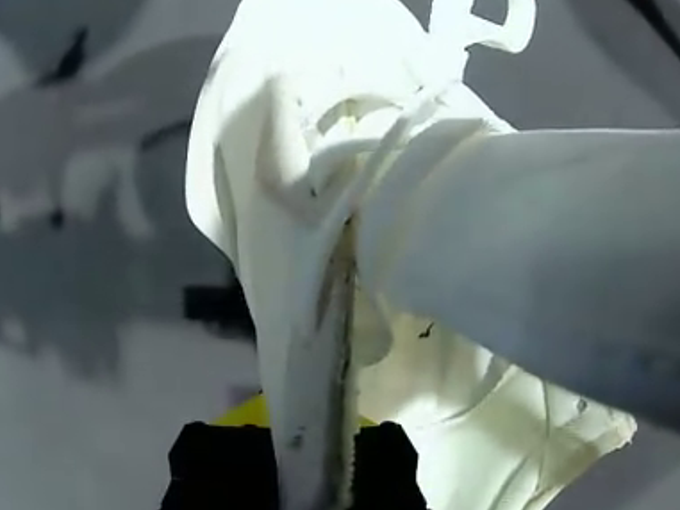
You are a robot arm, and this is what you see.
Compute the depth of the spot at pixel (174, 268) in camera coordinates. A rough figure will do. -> Around 19 centimetres
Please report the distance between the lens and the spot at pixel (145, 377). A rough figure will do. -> Around 19 centimetres
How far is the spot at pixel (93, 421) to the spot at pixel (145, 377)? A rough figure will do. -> Around 6 centimetres
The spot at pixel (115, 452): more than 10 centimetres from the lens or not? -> Yes
